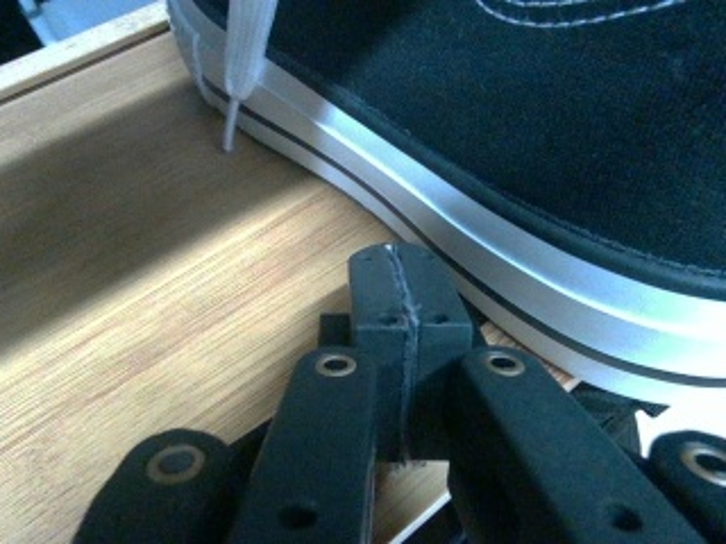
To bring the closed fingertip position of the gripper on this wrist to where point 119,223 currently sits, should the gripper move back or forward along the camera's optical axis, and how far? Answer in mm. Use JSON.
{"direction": "forward", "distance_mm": 26}

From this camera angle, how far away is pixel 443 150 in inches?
4.51

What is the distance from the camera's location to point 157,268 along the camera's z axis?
129mm

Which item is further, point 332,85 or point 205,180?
point 205,180

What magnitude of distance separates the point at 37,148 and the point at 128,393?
10.7 cm

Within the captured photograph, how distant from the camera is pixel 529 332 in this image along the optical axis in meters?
0.10

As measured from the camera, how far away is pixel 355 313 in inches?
3.24

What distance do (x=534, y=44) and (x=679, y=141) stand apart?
3.3 cm

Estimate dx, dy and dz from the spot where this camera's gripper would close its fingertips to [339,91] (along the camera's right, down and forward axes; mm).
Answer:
(-11, -52, 8)

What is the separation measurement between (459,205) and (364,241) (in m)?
0.04

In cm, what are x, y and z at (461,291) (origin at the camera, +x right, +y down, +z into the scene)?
(2.1, 0.4, 10.7)

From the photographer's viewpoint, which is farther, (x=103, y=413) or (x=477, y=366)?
(x=103, y=413)

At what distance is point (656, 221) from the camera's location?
0.307 ft

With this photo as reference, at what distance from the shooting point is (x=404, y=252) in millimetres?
100

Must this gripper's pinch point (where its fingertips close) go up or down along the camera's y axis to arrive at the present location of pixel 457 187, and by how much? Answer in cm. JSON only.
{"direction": "up", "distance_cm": 2.6}

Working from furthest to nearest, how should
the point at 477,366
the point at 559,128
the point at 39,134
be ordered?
the point at 39,134
the point at 559,128
the point at 477,366

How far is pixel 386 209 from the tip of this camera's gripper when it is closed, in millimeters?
22

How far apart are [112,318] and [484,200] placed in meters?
0.09

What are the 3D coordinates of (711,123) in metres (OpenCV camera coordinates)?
(0.062, -0.026, 0.089)

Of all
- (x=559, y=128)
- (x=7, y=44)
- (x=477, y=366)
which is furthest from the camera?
(x=7, y=44)

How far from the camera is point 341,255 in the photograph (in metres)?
0.13

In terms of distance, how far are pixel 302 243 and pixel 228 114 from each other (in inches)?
2.16

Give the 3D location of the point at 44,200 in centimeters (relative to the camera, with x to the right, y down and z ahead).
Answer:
(-9.9, -2.2, 14.9)

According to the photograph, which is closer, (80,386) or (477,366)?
(477,366)

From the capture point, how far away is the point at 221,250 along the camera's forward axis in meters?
0.13

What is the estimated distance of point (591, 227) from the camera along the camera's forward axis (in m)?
0.10

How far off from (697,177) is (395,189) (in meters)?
0.06
